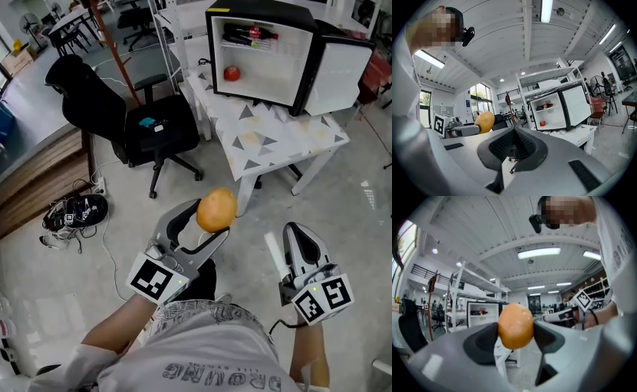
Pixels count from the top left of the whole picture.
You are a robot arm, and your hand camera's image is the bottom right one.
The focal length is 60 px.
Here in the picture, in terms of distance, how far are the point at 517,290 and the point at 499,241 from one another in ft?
12.951

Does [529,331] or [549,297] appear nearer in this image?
[529,331]

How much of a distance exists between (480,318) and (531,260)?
193.0cm

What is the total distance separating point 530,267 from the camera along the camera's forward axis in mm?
2048

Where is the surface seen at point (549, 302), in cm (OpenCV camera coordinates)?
(331.2, 82.9, 508.8)

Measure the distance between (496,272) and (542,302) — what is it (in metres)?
4.810

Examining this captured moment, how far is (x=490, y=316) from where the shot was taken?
863mm

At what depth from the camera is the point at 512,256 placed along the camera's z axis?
1828 mm

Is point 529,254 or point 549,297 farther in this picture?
point 549,297

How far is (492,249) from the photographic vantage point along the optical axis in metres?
1.415

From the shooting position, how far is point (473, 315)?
605 millimetres

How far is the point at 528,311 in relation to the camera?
9.5cm

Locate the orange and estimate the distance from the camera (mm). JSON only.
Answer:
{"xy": [515, 325], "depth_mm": 74}

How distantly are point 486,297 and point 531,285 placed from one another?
4.000m

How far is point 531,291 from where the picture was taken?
521.8cm

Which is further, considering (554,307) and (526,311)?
(554,307)

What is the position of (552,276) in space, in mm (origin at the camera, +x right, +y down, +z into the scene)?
(2399, -1079, 3268)

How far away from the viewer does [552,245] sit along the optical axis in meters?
1.278
